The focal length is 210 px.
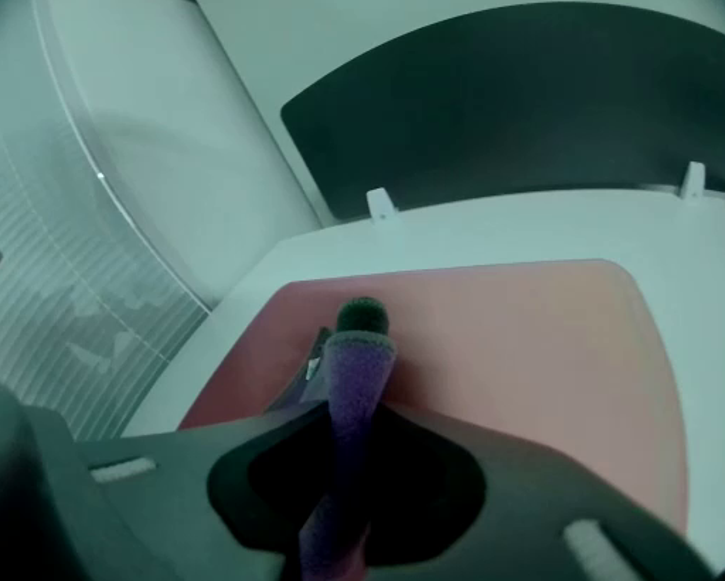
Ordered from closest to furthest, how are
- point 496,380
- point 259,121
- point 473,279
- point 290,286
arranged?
point 496,380, point 473,279, point 290,286, point 259,121

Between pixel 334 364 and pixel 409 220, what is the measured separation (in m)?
0.31

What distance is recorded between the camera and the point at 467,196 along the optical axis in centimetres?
31.2

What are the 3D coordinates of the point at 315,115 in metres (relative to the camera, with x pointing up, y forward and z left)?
(0.282, 0.287, 0.074)

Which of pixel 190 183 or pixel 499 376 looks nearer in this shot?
pixel 499 376

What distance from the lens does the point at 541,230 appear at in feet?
0.69

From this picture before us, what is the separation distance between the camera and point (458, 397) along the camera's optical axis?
13.2 centimetres

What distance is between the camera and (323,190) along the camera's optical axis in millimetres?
387

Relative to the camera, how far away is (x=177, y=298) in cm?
39.3

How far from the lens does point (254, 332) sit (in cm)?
28.8

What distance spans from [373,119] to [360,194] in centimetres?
13.0

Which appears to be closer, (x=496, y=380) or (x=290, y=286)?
(x=496, y=380)

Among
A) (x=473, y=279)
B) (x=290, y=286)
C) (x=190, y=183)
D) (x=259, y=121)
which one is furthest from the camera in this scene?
(x=259, y=121)

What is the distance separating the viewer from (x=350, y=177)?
1.160ft

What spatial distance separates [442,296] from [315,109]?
1.113ft

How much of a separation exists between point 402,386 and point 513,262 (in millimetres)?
168

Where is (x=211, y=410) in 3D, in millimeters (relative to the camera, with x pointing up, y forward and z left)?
(-146, 208, 185)

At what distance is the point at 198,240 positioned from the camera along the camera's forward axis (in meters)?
0.42

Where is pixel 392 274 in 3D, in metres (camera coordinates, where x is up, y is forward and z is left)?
(0.020, 0.257, -0.037)

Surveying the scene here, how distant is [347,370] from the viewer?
0.284ft

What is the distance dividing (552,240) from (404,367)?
8.60 inches

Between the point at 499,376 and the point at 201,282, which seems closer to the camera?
the point at 499,376

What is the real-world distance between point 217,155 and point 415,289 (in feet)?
1.95
